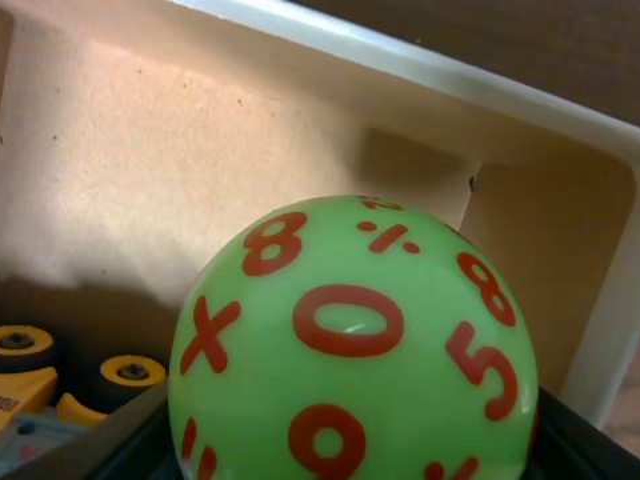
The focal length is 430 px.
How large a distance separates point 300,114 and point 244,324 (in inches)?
4.65

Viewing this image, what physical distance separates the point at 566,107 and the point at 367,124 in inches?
4.00

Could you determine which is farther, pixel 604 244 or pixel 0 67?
pixel 0 67

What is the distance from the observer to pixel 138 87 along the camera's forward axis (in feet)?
0.545

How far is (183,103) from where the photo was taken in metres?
0.167

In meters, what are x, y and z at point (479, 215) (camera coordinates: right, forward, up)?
(0.060, 0.158, 0.009)

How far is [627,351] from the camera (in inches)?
2.88

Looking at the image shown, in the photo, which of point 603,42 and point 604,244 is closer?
point 604,244

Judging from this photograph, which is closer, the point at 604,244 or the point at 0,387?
the point at 604,244

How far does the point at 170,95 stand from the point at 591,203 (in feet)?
0.479

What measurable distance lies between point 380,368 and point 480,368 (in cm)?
1.5

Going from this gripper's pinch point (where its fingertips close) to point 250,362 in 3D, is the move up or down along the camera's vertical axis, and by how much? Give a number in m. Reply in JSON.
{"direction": "up", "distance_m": 0.017}

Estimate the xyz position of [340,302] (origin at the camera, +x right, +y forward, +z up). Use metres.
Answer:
(0.003, 0.064, -0.009)

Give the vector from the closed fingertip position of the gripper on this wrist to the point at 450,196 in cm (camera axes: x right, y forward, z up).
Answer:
(4.6, 7.6, 5.2)

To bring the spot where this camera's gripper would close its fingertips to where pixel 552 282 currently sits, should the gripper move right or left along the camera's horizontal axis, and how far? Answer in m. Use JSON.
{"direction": "right", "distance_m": 0.048}

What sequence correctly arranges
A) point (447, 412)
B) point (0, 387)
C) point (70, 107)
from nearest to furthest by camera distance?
point (447, 412), point (0, 387), point (70, 107)

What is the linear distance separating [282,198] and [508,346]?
4.73 inches

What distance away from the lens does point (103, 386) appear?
154 millimetres

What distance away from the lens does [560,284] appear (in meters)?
0.094

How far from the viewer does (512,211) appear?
5.17 inches

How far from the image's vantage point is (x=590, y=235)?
88mm

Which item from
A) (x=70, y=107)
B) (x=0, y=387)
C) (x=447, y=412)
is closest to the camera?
(x=447, y=412)

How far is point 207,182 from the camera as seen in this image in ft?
0.565

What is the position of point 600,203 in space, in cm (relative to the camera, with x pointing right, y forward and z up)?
(5.9, 8.7, 0.8)

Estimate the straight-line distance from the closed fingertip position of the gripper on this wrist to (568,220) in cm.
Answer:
6.5

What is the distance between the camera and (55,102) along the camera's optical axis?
168 millimetres
